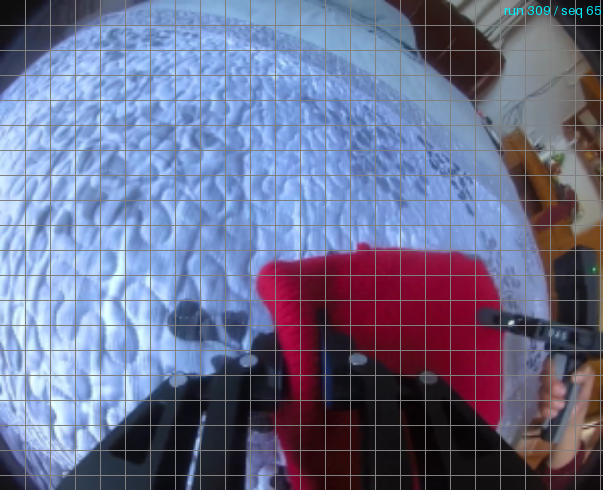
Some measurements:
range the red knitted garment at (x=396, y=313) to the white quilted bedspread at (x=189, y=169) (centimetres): 16.8
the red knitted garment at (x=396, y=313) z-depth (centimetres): 14.1
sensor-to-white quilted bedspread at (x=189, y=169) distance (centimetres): 13.5
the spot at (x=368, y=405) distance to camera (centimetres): 5.6
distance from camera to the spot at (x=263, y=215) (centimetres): 15.2
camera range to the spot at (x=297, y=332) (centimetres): 9.7
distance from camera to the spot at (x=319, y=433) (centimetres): 8.2
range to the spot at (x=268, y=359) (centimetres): 8.3
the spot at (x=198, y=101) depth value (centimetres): 15.9
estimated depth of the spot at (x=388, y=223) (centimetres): 20.8
